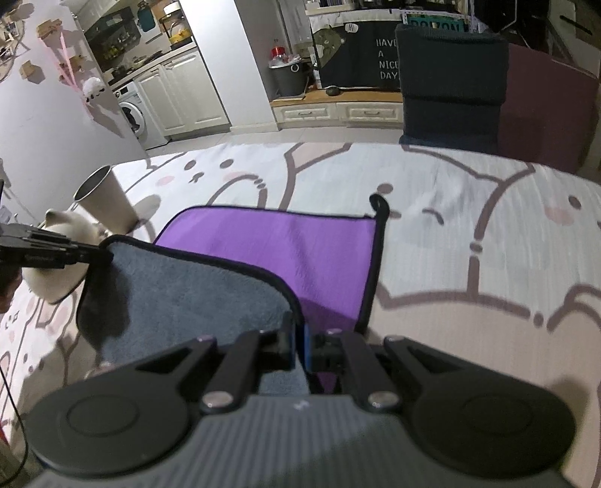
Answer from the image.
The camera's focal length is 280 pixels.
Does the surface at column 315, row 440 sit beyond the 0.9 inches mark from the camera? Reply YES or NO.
YES
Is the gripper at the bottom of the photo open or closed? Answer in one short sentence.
The gripper is closed.
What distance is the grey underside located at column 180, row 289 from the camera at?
Depth: 8.2 inches.
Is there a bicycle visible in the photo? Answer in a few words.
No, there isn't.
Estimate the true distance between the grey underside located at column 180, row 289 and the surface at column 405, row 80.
The distance is about 35.3 inches.
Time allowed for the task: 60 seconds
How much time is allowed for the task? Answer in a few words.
60 seconds
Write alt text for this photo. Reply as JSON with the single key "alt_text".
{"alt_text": "Robot grippers at a table with a partly folded purple and grey cloth on a patterned tablecloth, with a kitchen in the background."}
